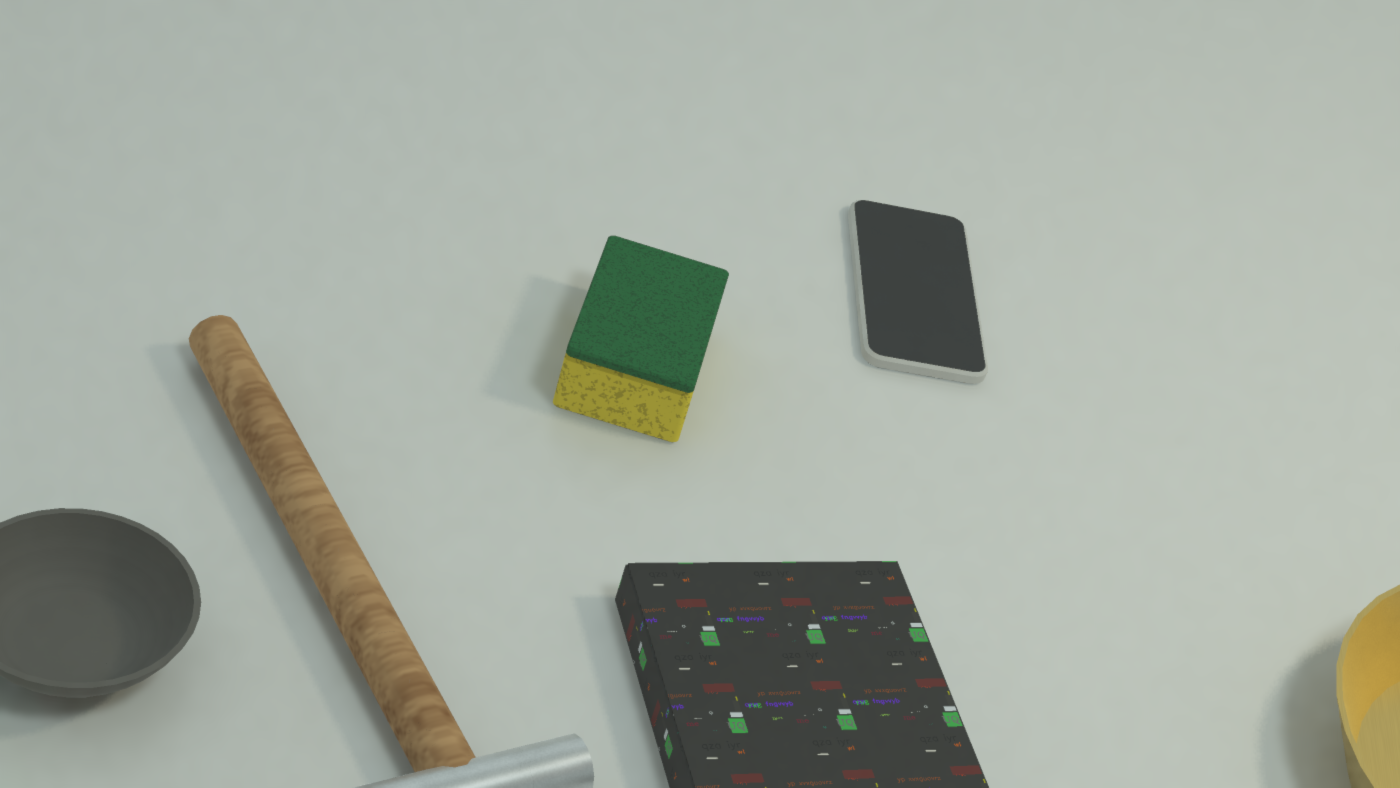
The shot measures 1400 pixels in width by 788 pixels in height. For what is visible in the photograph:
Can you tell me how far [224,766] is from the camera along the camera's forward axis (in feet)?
3.392

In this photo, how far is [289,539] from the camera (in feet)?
3.741

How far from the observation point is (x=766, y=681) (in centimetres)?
111.0

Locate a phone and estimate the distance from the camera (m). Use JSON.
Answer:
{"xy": [916, 292], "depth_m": 1.384}

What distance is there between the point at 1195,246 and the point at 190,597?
0.695m

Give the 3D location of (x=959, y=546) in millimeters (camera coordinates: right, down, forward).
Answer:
(128, 75, 1245)

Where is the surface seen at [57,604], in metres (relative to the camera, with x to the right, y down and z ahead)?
(-0.274, 0.090, 1.073)

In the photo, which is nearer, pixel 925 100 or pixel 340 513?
pixel 340 513

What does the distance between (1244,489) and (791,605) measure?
31.1cm

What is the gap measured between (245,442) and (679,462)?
216 mm

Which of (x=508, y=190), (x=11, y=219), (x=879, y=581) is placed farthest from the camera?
(x=508, y=190)

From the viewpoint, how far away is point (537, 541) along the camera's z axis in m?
1.177

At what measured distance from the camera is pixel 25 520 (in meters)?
1.070

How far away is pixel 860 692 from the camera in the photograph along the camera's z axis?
1118mm

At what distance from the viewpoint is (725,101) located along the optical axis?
1.498 meters

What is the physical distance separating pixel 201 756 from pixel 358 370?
26.2 centimetres

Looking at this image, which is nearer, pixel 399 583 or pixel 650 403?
pixel 399 583

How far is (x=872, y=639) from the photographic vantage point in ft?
3.758
